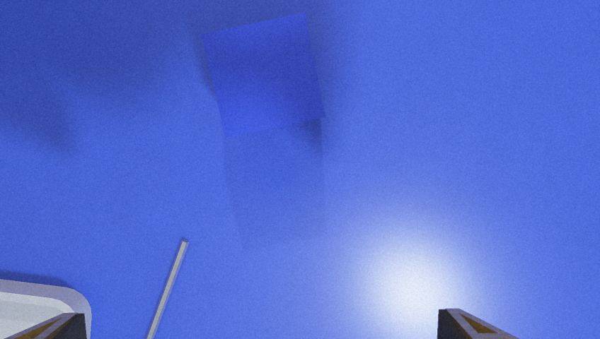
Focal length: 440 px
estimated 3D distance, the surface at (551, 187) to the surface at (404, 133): 7.6 cm
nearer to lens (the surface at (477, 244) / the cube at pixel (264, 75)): The cube at pixel (264, 75)
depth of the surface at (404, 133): 20.6 cm
